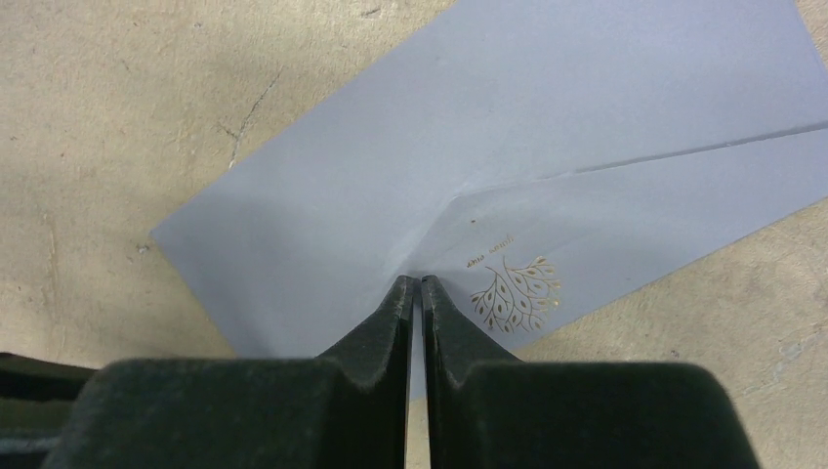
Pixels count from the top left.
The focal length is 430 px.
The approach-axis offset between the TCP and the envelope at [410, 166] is 4 centimeters.
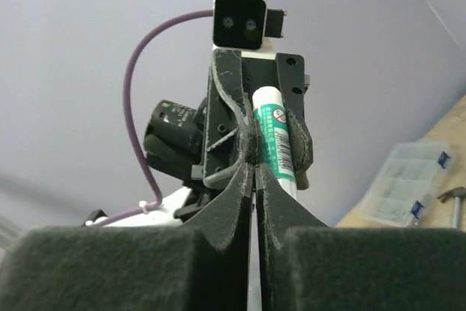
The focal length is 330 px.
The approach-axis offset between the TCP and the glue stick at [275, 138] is 3 centimeters.
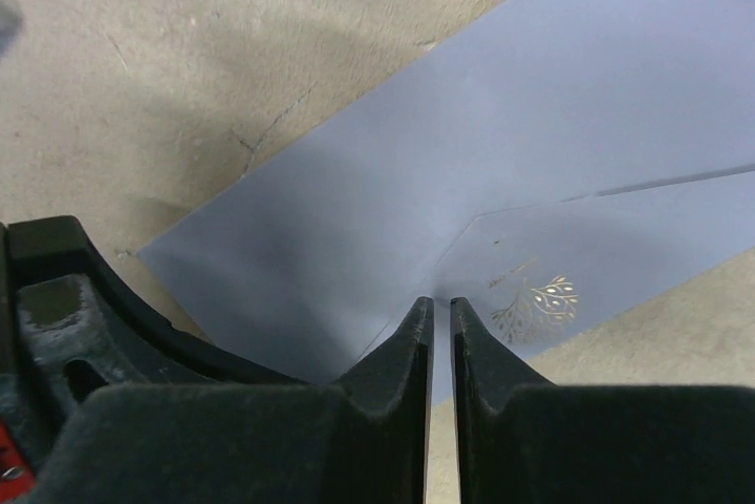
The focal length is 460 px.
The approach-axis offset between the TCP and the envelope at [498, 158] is 4 centimeters.
